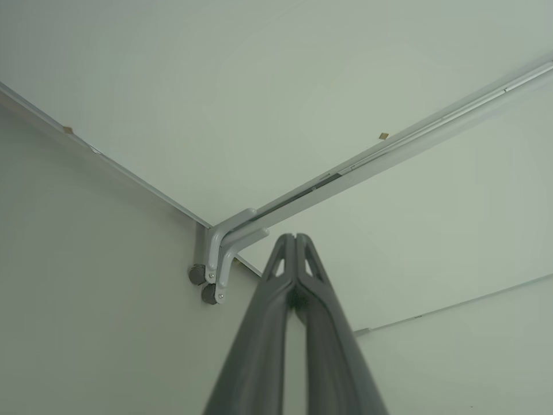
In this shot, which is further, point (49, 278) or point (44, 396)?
point (49, 278)

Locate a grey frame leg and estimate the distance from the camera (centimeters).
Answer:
(214, 248), 93.8 centimeters

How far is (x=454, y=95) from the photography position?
0.614 m

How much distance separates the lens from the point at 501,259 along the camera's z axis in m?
0.981

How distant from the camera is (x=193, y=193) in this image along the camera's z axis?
33.98 inches

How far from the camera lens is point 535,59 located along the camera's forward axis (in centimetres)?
54.8

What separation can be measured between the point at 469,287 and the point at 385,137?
0.858 m

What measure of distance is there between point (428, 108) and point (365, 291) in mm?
798

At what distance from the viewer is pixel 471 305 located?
115.6 cm

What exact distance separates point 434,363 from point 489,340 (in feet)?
0.783

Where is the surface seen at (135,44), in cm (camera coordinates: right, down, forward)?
(-27.8, -32.3, 57.2)

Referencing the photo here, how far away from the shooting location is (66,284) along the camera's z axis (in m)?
0.586

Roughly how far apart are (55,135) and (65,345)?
515 mm

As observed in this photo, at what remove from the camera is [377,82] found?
0.604m

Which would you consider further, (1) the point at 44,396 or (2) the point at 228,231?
(2) the point at 228,231

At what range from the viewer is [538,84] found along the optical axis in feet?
1.852

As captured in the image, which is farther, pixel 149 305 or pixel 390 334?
pixel 390 334

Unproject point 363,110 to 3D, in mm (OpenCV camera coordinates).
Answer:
(203, -226, 648)
